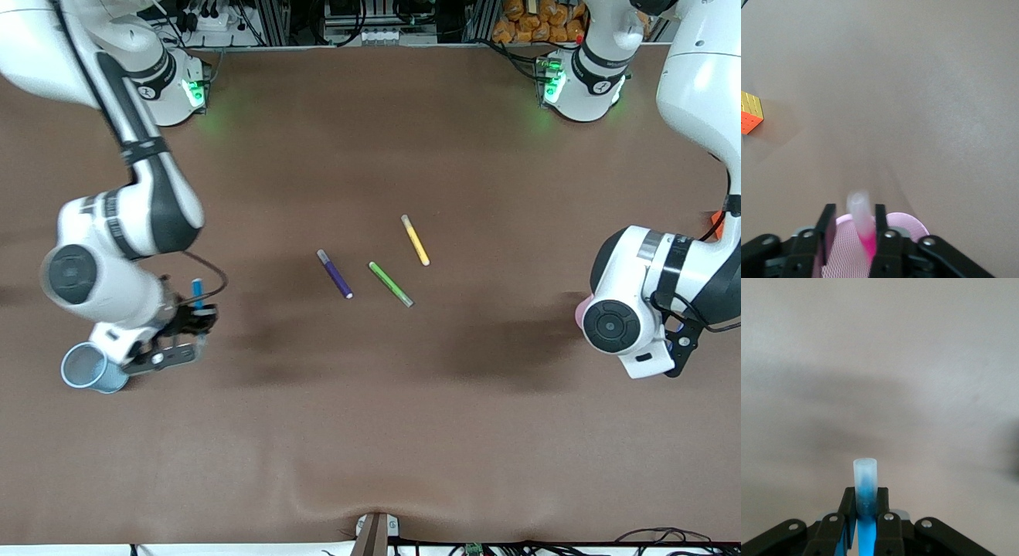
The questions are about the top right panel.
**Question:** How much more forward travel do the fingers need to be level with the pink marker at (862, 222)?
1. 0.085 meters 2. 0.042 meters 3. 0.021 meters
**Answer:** 3.

